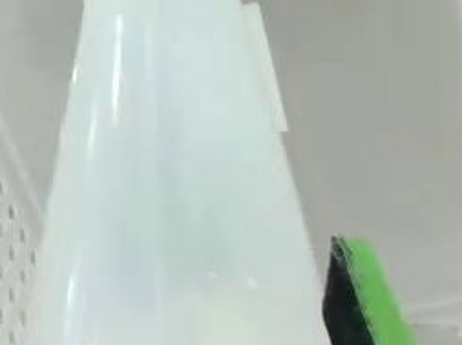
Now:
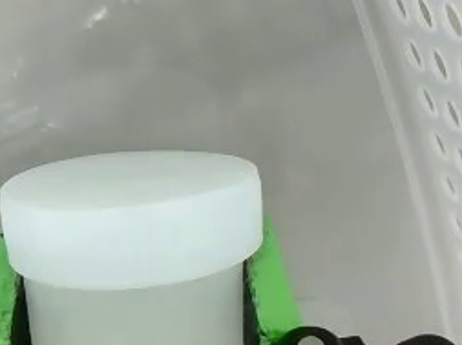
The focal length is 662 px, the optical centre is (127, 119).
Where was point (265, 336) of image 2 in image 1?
on the gripper
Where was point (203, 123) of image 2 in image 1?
out of view
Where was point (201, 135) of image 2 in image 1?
out of view
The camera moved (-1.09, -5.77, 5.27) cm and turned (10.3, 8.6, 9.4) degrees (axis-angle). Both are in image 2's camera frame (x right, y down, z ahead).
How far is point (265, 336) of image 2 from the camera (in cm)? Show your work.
In image 1: it moves with the camera, so can't triangulate
Depth by eye: about 10.8 cm
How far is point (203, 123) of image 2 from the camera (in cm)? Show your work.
In image 1: out of view, so can't triangulate
Depth by eye: about 16.3 cm
